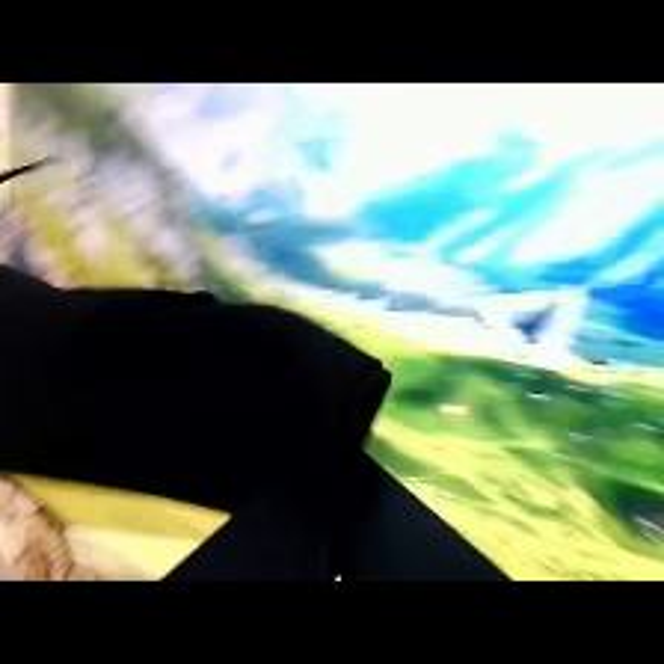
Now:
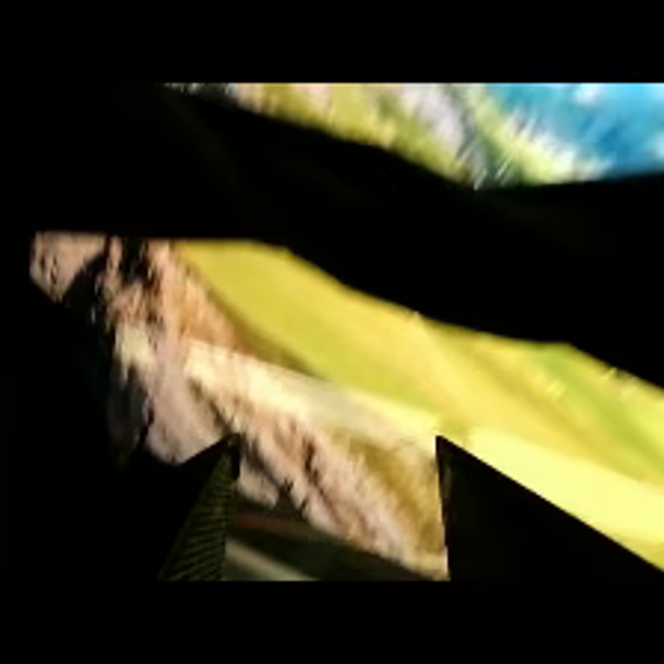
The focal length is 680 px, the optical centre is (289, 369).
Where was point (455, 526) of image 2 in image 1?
on the gripper
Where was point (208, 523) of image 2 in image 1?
on the gripper
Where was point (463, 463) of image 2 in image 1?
on the gripper
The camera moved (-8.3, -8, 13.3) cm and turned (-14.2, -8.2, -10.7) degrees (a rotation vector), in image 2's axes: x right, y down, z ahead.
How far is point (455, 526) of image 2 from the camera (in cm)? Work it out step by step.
Same point in image 1: it moves with the camera, so can't triangulate
Depth ≈ 14.7 cm
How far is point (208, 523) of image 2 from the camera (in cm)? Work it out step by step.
Same point in image 1: it moves with the camera, so can't triangulate
Depth ≈ 13.8 cm
